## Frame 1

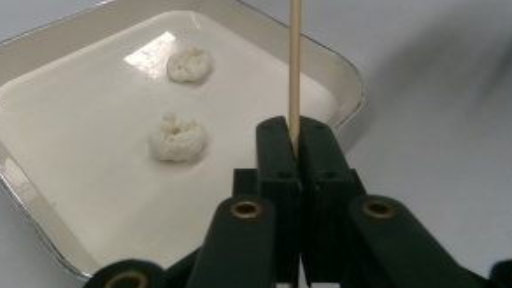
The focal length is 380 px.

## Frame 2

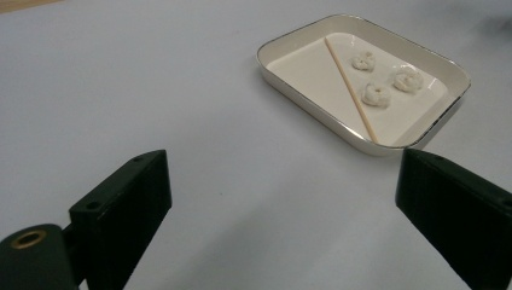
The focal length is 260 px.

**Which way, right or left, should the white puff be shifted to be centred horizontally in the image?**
Left.

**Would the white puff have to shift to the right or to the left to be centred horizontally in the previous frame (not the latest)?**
Right.

